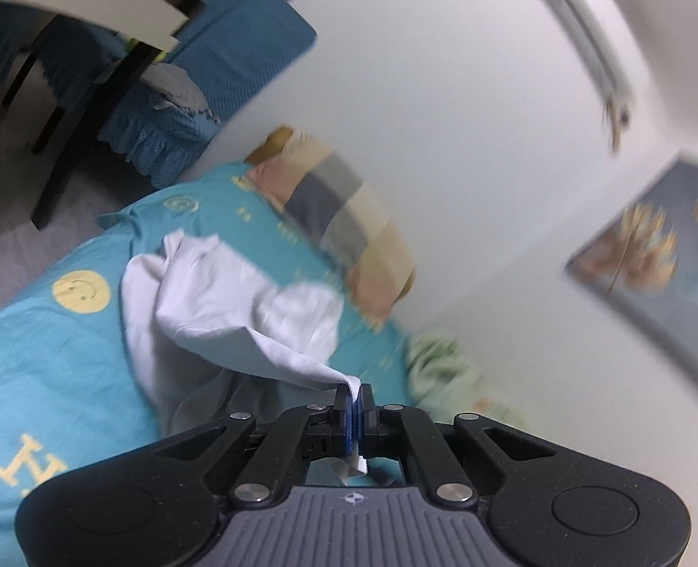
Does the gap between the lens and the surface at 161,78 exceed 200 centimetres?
no
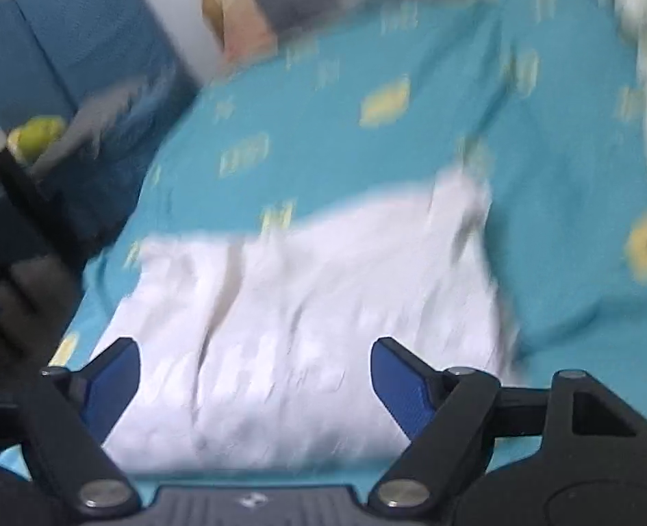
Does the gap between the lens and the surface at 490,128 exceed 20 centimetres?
yes
